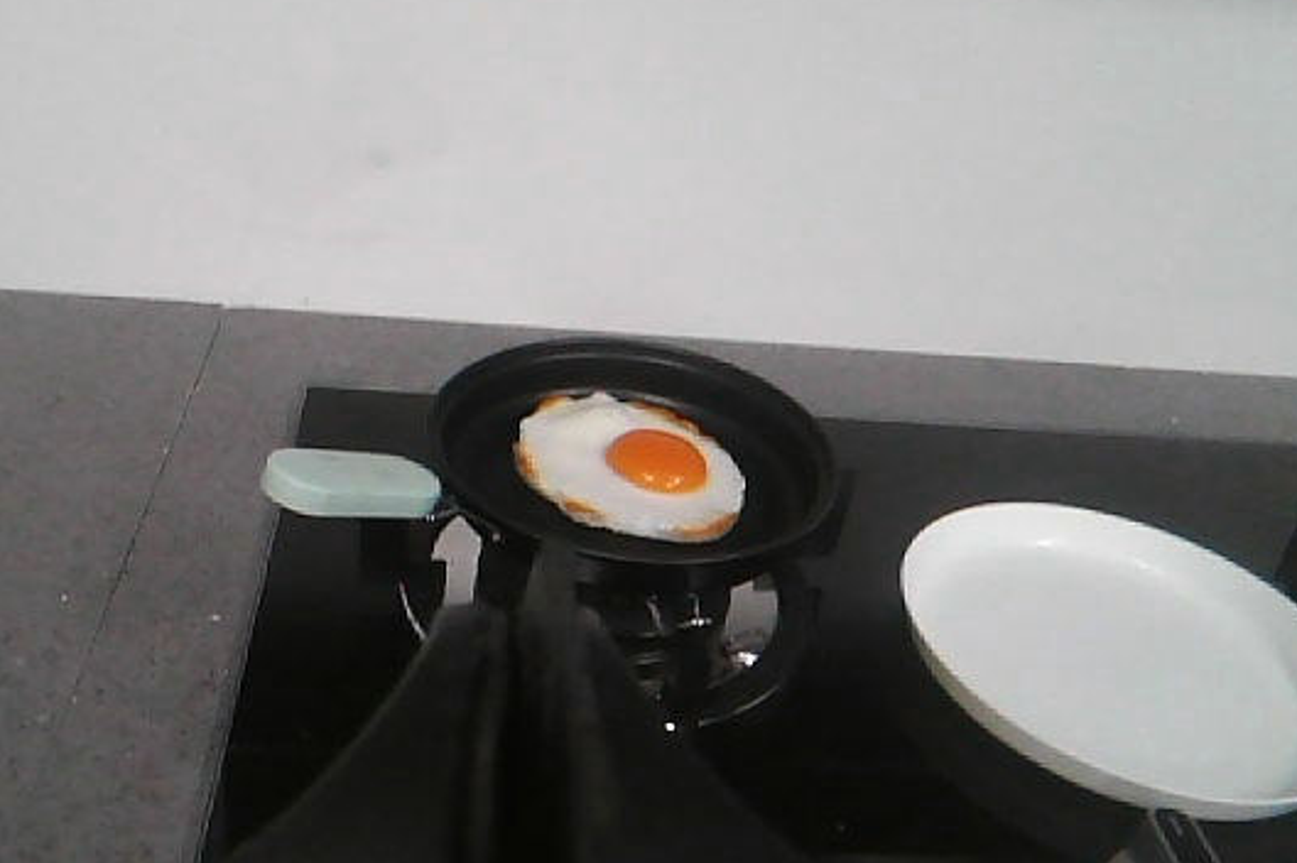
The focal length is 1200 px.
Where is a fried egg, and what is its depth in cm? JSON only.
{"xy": [628, 469], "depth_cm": 47.7}
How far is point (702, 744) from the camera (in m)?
0.453
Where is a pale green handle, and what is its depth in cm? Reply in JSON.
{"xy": [346, 481], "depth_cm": 39.1}
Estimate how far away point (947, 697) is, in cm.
49.1
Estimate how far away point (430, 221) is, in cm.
71.5
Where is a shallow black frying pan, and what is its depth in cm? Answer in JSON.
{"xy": [476, 430], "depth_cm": 49.6}
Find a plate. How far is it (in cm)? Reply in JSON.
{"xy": [1106, 650], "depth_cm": 52.1}
